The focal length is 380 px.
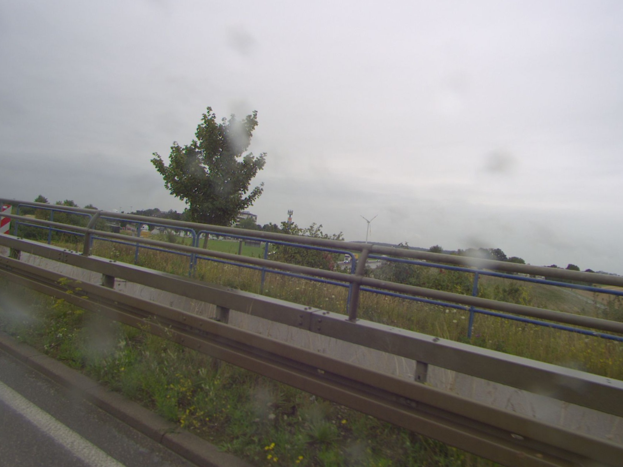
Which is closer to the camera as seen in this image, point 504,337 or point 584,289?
point 584,289

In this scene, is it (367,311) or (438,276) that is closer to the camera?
(367,311)

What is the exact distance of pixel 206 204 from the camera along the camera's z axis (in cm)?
1491

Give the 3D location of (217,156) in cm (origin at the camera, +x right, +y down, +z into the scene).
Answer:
(-374, -296, 1573)

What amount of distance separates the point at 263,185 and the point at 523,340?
39.2ft

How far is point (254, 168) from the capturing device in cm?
1619

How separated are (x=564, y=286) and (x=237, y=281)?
606 centimetres

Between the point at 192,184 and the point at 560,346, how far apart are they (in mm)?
14630

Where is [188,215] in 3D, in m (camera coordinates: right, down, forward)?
(-4.68, -0.66, 15.05)

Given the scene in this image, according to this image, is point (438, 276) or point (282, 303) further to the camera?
point (438, 276)

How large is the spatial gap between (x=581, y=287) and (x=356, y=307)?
3575mm

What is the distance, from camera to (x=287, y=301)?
7.43 metres

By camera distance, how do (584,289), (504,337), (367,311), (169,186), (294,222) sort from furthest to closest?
1. (169,186)
2. (294,222)
3. (367,311)
4. (504,337)
5. (584,289)

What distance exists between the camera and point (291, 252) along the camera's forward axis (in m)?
12.0

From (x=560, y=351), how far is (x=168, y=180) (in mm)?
14874

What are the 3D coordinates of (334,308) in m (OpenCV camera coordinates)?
(0.42, 1.31, 6.99)

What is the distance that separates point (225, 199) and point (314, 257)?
564 cm

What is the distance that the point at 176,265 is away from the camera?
10.6 m

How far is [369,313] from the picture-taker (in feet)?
22.7

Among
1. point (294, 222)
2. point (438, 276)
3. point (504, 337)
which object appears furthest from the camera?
point (294, 222)

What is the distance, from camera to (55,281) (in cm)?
491

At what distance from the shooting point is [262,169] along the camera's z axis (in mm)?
16171

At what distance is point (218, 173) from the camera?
51.6 feet
